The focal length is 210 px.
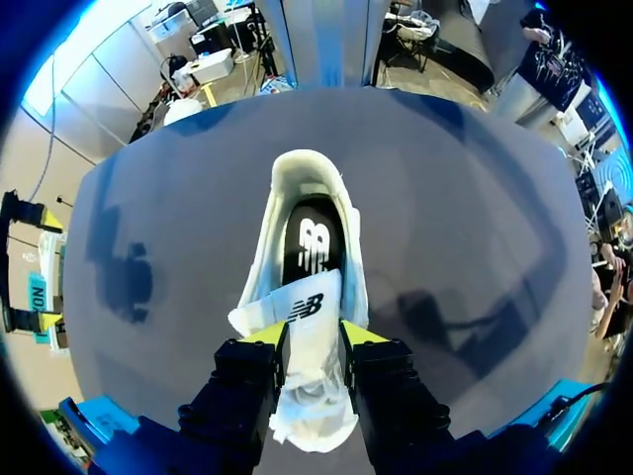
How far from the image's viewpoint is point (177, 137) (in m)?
0.304

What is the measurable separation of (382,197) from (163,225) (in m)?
0.319

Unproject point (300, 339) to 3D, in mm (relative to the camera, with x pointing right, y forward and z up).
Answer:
(-9, 112, -57)

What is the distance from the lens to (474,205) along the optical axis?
232mm

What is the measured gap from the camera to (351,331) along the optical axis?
97 millimetres

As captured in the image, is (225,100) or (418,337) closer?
(418,337)

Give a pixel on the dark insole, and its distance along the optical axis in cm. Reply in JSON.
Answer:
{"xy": [315, 242], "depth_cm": 14.5}

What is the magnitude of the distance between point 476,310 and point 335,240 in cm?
22.2

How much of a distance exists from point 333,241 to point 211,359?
22.2 cm

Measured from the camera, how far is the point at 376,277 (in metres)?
0.224

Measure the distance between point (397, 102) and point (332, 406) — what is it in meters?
0.408

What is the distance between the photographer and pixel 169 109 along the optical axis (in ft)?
3.668

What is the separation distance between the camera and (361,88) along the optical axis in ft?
0.954

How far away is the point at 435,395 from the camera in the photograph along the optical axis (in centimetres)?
18.1

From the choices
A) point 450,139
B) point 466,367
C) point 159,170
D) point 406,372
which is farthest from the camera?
point 159,170

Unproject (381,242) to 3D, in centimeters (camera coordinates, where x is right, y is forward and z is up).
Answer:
(7.6, 23.2, -0.1)

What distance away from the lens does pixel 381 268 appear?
0.225 metres

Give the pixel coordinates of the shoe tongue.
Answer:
[315,310]

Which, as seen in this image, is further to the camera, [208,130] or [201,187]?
[208,130]
